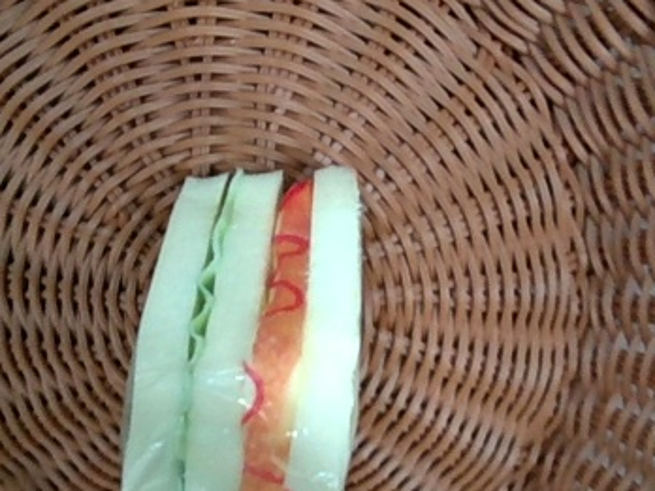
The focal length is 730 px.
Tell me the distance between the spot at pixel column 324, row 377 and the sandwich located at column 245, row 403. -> 1.8 centimeters
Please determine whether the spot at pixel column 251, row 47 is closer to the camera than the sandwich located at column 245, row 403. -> no
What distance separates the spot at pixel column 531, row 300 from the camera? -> 22.3 centimeters
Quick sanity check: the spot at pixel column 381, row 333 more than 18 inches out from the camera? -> no
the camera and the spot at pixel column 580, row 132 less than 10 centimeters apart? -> no
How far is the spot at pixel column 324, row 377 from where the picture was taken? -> 15.3 centimeters
